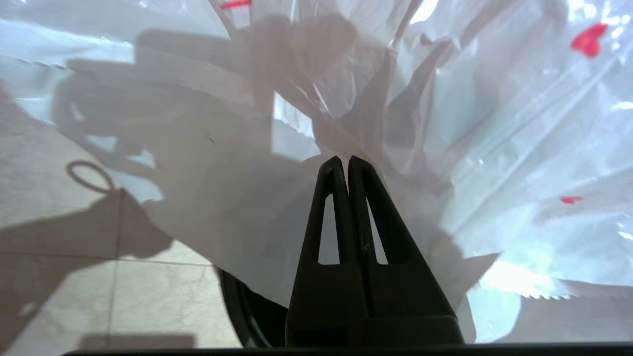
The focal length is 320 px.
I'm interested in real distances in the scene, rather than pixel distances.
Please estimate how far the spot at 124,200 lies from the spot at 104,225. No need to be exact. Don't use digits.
Forty-four millimetres.
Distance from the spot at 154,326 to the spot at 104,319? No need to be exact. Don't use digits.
Sixty-eight millimetres.
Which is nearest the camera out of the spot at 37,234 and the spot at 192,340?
The spot at 37,234.
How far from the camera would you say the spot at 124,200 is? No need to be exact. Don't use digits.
Four hundred forty-one millimetres.
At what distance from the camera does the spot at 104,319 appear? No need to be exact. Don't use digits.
Four hundred fifty-six millimetres.
